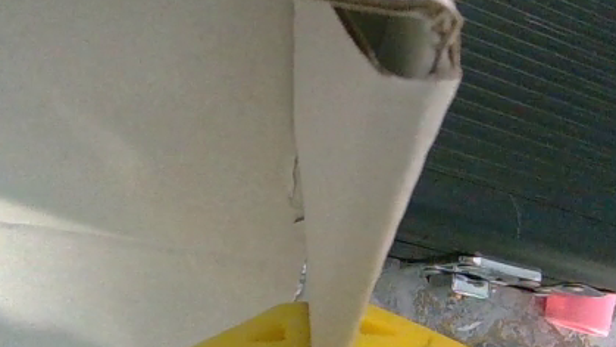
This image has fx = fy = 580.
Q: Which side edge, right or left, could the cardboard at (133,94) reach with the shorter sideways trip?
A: left
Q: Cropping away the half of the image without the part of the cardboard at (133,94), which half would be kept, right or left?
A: left
